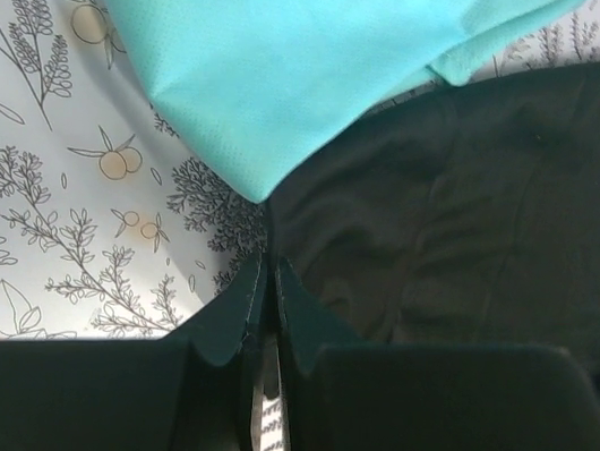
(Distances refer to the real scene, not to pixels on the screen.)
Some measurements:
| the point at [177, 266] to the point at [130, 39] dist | 3.7 in |
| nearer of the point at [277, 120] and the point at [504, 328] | the point at [277, 120] |
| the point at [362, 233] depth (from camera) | 8.3 in |
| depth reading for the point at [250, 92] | 5.7 in |
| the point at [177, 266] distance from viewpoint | 7.4 in |
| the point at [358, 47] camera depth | 6.3 in |
